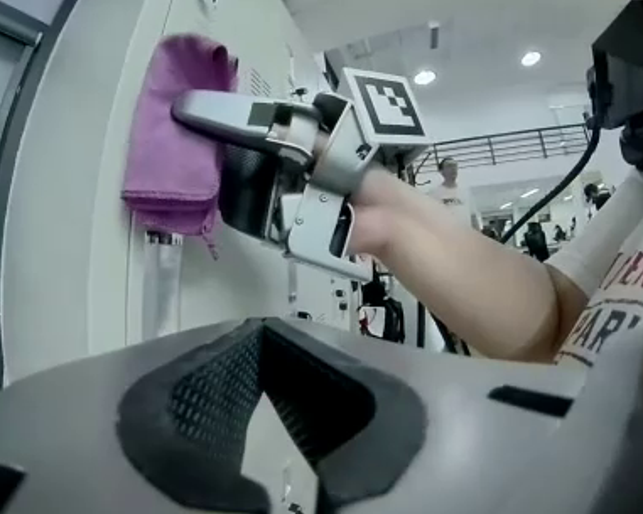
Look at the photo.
Input: How far away from the viewer does the pale locker door at column 228, row 21 sit? Answer in inches. Just the number.
Output: 10.3
Input: Which is further into the scene, pixel column 316, row 9 or pixel column 36, row 312?
Output: pixel column 316, row 9
Input: Work out how far the cloth at column 178, row 145 is from the camera's viewpoint. Answer in inches. Just the number.
Output: 5.5
